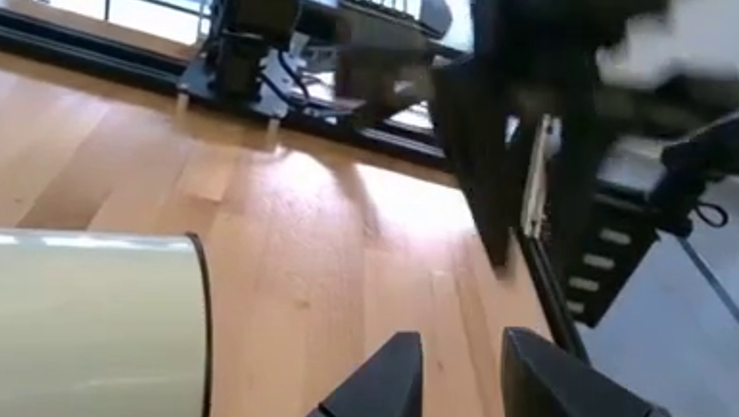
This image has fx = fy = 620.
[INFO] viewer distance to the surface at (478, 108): 28.4 centimeters
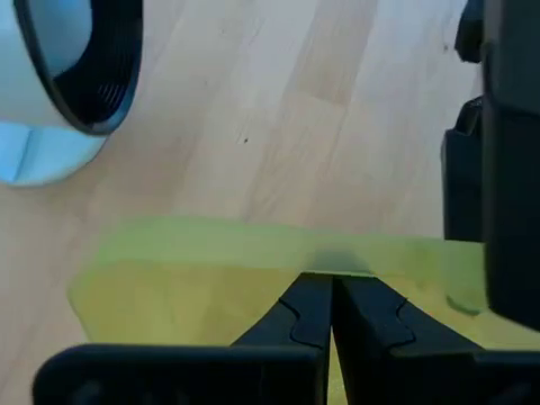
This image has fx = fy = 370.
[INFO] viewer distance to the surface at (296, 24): 29.4 centimeters
